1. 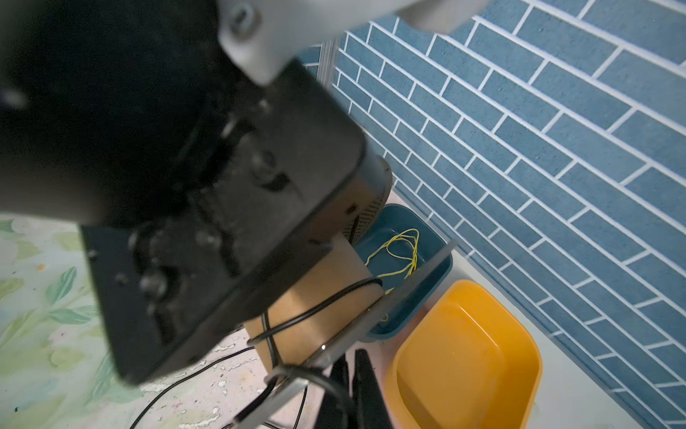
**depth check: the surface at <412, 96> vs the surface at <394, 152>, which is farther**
Farther: the surface at <394, 152>

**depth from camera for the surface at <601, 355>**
Depth: 455 mm.

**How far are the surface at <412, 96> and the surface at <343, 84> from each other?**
About 216 mm.

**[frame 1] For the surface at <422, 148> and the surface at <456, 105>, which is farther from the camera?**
I'd go with the surface at <422, 148>.

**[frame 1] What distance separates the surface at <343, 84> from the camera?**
Maybe 650 mm.

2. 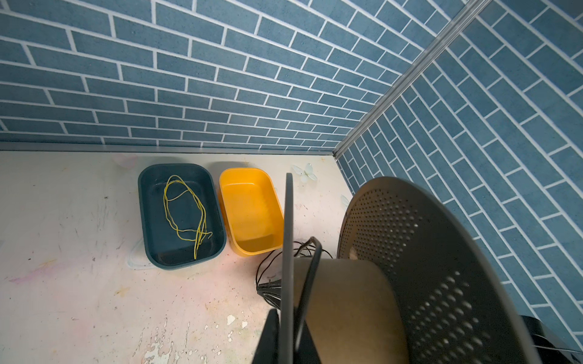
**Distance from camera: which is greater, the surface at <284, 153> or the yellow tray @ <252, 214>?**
The surface at <284, 153> is the farther one.

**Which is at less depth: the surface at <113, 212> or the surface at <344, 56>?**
the surface at <113, 212>

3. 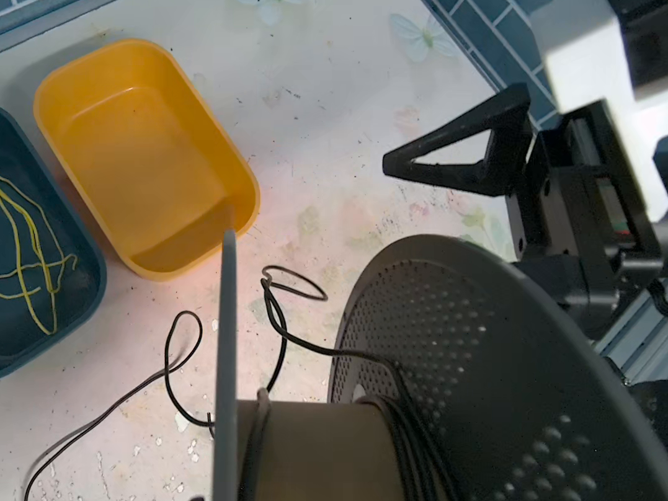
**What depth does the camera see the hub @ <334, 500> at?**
I'd estimate 108 mm.

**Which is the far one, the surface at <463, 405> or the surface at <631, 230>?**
The surface at <631, 230> is the more distant one.

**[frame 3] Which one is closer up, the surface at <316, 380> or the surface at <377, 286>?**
That would be the surface at <377, 286>.

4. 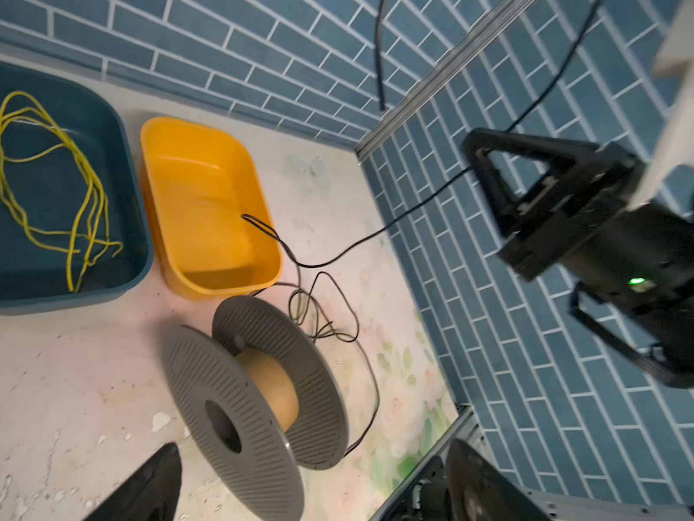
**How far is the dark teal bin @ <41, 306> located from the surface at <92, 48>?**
Around 385 mm.

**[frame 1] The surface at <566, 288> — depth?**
Depth: 455 mm.

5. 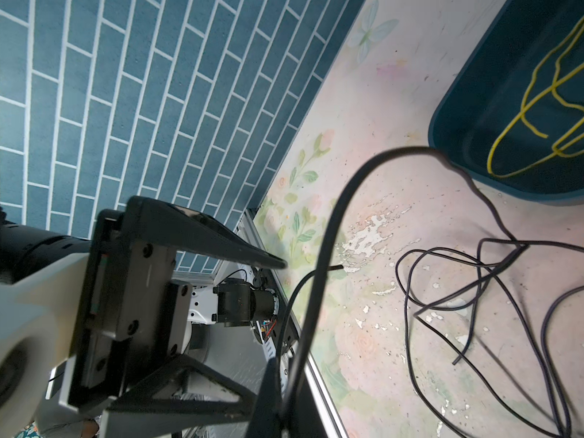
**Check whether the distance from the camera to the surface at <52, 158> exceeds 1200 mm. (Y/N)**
N

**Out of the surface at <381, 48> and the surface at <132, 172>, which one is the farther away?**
I'd go with the surface at <132, 172>.

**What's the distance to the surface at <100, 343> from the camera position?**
121 mm or so.

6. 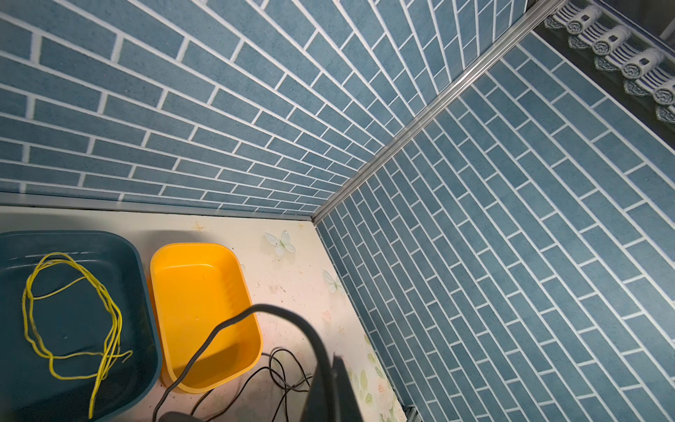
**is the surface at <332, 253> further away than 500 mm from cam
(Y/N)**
Y

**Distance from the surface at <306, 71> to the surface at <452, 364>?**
The distance is about 836 mm.

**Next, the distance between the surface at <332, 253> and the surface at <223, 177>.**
Roughly 536 mm.

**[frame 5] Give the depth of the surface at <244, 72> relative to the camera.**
Maybe 559 mm.

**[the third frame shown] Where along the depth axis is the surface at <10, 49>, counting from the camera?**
About 427 mm.

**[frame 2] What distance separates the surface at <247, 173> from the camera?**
633 mm, roughly.

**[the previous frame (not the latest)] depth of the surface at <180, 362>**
164 mm from the camera.

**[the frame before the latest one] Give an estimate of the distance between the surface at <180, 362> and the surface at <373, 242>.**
It's about 320 mm.

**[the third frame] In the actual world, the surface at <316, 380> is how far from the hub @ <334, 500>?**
About 380 mm.

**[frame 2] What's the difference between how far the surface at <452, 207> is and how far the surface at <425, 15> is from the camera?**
My estimate is 108 mm.

